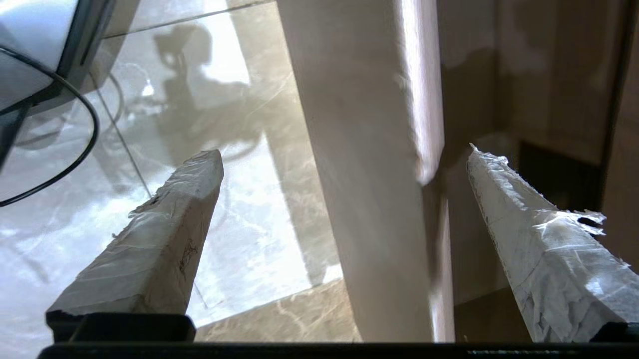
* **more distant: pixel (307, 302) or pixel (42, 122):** pixel (307, 302)
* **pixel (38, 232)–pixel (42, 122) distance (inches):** 8.0
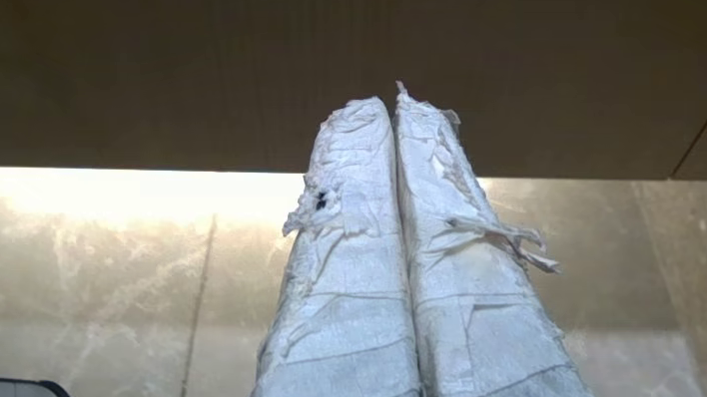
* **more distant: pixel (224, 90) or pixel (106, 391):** pixel (106, 391)
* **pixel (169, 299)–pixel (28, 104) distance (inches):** 12.7
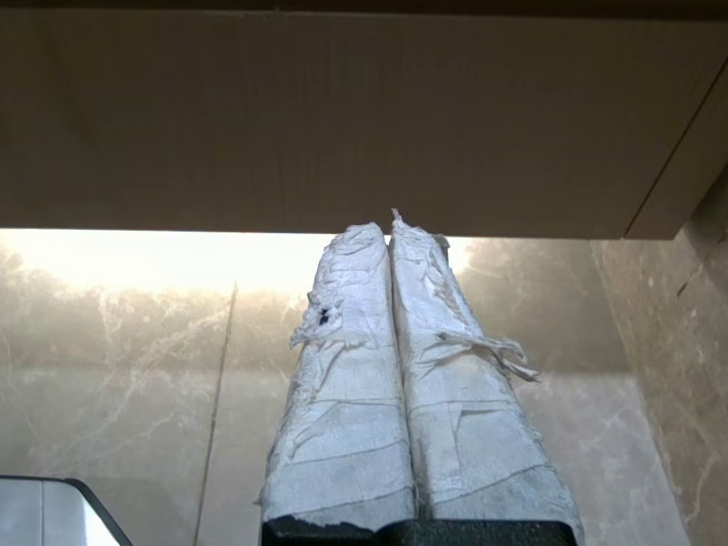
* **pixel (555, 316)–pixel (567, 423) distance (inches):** 7.0
